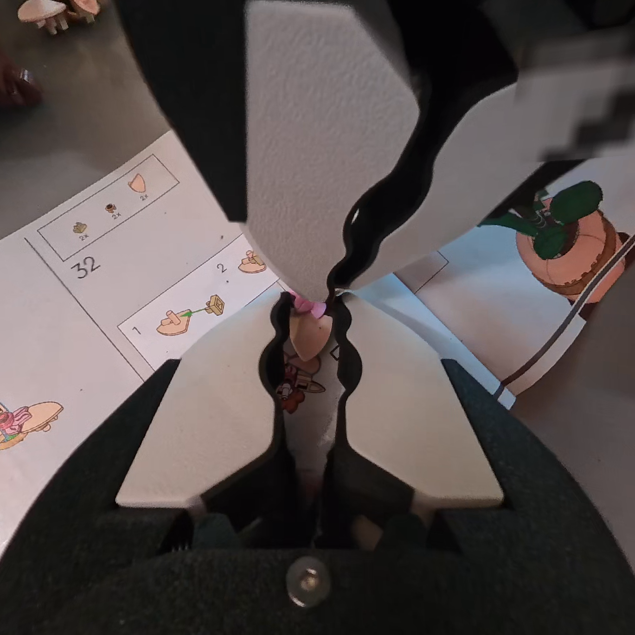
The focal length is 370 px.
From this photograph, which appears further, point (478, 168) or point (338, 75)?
point (478, 168)

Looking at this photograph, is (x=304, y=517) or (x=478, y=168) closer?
(x=478, y=168)

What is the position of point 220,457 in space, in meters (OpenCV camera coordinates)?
(-0.019, 0.027, 0.070)

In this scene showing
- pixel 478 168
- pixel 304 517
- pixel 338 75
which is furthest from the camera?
pixel 304 517

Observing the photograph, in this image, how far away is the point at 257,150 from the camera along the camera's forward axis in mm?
65

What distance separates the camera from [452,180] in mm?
79

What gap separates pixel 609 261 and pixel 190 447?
0.193m

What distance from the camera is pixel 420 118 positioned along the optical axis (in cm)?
6.2

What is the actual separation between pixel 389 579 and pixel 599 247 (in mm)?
184

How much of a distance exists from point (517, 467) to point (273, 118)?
73 mm

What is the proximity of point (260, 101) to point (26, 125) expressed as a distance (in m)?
0.158

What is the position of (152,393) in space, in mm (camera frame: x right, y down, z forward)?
(-38, 18, 84)

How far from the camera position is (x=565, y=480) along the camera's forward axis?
2.61 inches

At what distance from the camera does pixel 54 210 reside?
147mm

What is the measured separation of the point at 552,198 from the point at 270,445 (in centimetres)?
17.4

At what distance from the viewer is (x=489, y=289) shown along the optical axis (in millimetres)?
160

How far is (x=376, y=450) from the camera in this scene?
71 mm

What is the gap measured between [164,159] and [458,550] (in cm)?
16.9

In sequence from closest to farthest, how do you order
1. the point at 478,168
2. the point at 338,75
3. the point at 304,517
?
1. the point at 338,75
2. the point at 478,168
3. the point at 304,517

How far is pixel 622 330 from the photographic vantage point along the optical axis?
163 mm

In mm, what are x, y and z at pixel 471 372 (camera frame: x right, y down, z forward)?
(60, 22, 149)

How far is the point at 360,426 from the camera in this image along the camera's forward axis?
76 mm
